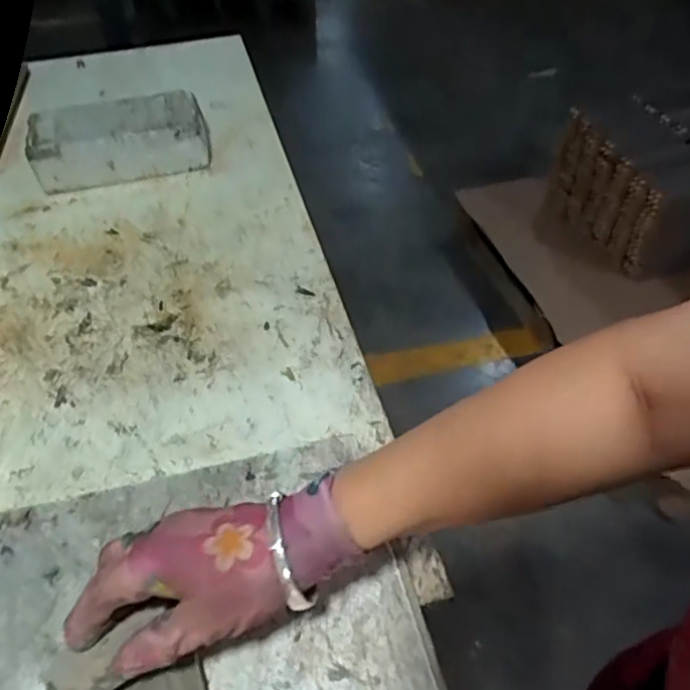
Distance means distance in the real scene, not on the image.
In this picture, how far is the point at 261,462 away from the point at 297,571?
0.542ft

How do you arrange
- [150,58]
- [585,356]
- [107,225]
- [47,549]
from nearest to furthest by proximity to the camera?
[585,356]
[47,549]
[107,225]
[150,58]

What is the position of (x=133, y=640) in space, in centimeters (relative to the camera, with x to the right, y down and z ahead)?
(-11.1, 15.5, 32.5)

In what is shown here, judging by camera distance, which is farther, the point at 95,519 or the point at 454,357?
the point at 454,357

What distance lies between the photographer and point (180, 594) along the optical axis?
1.059 feet

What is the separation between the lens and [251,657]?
377mm

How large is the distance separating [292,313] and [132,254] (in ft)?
0.695

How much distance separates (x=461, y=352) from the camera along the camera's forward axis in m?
1.827

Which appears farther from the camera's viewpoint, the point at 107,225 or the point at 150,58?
the point at 150,58

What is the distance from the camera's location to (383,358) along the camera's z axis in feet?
5.911

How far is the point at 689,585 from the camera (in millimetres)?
1157

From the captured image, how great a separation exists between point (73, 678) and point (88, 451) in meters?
0.210

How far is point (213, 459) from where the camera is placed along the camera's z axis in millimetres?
496

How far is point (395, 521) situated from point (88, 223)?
1.937 feet

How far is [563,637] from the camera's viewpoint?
1206mm

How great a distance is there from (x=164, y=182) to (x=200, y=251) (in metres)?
0.173

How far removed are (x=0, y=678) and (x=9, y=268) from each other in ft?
1.500

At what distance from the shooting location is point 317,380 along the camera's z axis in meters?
0.559

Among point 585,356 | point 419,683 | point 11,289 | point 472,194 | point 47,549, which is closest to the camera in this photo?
point 585,356

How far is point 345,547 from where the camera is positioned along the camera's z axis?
323 millimetres

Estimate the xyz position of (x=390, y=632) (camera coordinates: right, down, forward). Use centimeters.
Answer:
(2.8, 17.8, 38.4)

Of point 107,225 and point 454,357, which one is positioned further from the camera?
point 454,357

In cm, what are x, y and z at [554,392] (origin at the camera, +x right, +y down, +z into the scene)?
(10.9, 2.5, 32.0)
